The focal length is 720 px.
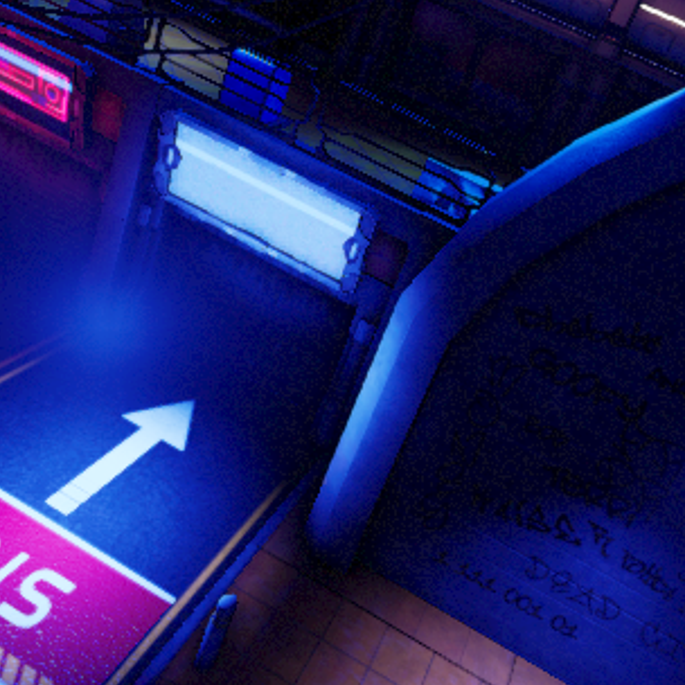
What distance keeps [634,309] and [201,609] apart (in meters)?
6.52

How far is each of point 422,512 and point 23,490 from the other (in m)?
5.37

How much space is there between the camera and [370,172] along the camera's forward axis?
12.2m

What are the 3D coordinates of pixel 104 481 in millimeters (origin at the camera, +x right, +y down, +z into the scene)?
(-3241, 1821, 11611)

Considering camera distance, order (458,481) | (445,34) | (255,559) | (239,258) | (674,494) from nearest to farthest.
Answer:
(674,494), (458,481), (255,559), (239,258), (445,34)

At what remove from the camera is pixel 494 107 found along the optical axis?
15503 mm

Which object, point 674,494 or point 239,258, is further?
point 239,258

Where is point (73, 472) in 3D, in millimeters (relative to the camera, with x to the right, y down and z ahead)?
(-3664, 1677, 11597)

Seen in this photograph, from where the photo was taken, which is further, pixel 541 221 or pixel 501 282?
pixel 501 282

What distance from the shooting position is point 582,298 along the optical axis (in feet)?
27.1

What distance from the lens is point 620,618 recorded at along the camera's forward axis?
986 centimetres

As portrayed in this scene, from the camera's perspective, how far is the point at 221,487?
12076 mm

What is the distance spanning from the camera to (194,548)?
11112 millimetres

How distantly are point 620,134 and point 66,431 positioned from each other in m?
9.23

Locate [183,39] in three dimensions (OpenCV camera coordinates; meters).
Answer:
(-3.31, -6.45, 15.14)

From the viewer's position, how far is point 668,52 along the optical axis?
12496 millimetres

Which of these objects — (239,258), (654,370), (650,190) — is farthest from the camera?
(239,258)

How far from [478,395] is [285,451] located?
463 cm

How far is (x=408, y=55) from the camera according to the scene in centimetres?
1587

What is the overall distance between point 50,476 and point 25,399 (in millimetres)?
1603

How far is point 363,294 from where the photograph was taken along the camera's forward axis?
38.3 feet

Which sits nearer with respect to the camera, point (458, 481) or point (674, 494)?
point (674, 494)

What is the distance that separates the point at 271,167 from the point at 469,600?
22.3ft
